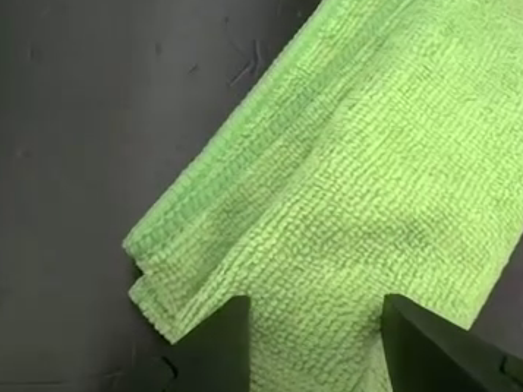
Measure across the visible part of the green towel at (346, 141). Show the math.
Actual span ~ 9.0 cm
Opposite edges: (256, 87), (515, 242)
Apparent span = sqrt((515 - 256)**2 + (242 - 87)**2) = 302 px
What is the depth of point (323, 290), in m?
0.119
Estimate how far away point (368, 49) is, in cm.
14.7
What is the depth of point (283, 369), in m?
0.117
